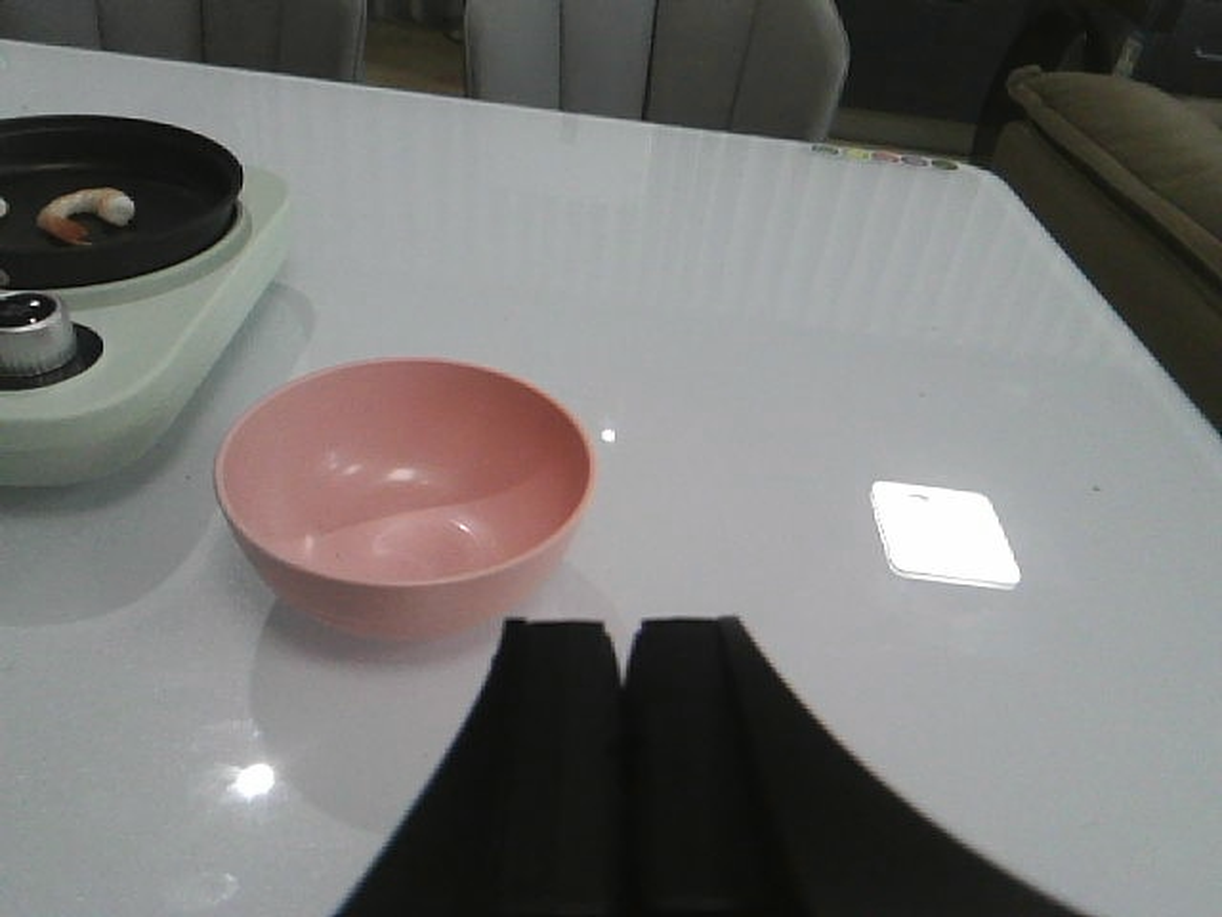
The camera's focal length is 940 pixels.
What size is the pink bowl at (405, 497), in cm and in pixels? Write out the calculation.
Real size ≈ 13.0 cm
Edge pixels: (218, 498), (589, 498)
Apparent size = 589 − 218 = 371 px
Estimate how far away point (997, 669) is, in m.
0.376
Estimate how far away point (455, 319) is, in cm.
54.3
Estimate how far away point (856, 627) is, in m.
0.385
